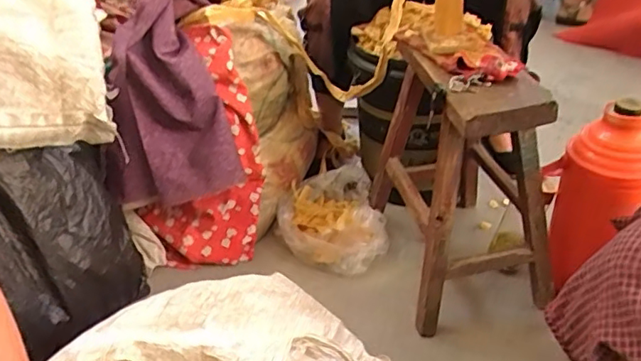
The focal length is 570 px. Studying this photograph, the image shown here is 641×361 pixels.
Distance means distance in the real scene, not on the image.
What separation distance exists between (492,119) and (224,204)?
2.088ft

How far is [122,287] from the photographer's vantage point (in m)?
1.016

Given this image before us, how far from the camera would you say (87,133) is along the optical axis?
84.6 cm

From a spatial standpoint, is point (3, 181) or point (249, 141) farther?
point (249, 141)

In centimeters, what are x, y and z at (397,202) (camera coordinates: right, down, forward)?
(18.8, 5.3, 138.6)

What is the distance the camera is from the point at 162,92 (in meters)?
1.130

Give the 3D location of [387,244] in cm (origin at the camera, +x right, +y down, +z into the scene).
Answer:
(14.2, 13.6, 120.4)

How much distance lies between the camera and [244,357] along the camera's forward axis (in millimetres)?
600

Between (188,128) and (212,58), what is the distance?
145 millimetres

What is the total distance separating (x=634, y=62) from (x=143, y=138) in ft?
5.527

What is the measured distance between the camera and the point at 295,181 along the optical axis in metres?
1.308

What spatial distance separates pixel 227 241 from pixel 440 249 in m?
0.470

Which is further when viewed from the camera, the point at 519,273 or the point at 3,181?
the point at 519,273

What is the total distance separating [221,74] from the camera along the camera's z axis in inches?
43.82

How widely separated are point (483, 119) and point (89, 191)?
66.5cm

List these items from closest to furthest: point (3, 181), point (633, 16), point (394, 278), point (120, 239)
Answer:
point (3, 181) < point (120, 239) < point (394, 278) < point (633, 16)

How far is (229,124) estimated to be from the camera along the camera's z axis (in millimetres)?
1143

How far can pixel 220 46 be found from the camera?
1133mm

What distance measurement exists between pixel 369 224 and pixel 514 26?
60.8 centimetres

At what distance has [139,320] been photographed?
2.560 feet

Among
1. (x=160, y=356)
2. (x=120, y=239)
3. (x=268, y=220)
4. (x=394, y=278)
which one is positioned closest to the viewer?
(x=160, y=356)

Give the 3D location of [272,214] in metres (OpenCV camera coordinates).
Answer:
(-0.107, 0.077, 1.276)

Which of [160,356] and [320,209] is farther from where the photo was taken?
[320,209]
